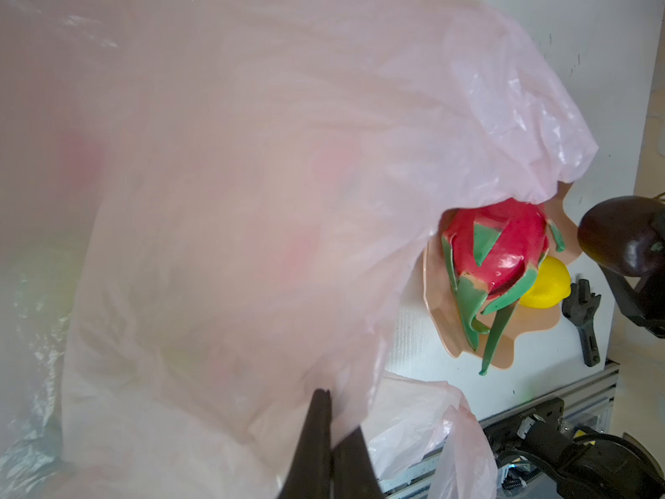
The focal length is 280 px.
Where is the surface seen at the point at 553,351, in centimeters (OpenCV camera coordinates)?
(38.9, 16.8, 48.7)

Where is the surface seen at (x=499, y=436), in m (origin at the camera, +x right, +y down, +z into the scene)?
(0.270, 0.283, 0.447)

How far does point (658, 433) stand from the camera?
1.817ft

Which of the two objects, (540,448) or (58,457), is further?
(540,448)

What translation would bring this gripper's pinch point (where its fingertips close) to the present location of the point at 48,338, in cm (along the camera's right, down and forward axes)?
(-20.5, 0.9, 10.6)

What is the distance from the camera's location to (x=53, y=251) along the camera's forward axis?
19.7 centimetres

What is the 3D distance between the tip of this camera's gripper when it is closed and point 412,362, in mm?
293

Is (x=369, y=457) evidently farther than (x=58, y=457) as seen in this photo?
No

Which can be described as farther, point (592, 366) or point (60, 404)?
point (592, 366)

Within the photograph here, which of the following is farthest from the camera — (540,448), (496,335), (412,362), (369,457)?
(540,448)

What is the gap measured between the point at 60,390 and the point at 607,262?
0.467 meters

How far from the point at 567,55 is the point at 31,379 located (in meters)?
0.680

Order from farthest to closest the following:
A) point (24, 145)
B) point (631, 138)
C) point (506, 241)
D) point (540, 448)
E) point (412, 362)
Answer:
point (631, 138)
point (540, 448)
point (412, 362)
point (506, 241)
point (24, 145)

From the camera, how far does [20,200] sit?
0.187m

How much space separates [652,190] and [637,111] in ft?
0.493

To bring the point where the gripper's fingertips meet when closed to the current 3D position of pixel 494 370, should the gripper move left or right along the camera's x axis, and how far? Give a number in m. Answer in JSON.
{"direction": "right", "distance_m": 0.251}

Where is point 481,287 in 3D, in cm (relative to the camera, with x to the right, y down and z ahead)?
(15.7, 3.7, 29.3)

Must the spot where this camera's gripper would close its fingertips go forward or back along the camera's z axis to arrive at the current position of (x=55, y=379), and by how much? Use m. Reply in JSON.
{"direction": "forward", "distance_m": 0.111}

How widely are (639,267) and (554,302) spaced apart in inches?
4.20

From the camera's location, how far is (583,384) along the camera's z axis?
54.8 centimetres

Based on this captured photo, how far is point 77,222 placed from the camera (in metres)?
0.200

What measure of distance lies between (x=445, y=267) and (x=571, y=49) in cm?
36.4

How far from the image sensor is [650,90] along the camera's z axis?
0.510m

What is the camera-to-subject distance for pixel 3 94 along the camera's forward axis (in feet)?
0.584

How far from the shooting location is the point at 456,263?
30.3cm

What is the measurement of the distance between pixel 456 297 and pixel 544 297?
11.1cm

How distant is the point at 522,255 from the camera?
27.9 cm
